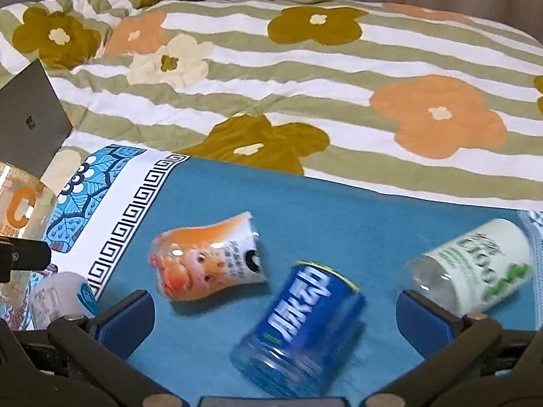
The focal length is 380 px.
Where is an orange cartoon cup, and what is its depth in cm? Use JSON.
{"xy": [211, 265], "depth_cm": 27.5}
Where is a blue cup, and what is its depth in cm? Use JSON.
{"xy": [299, 324], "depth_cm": 22.7}
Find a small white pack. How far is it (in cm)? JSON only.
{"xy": [61, 298], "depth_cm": 25.4}
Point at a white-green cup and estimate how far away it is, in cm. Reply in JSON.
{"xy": [477, 265], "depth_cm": 23.9}
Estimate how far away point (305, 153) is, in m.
0.673
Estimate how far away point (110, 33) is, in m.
1.125
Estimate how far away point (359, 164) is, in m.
0.645
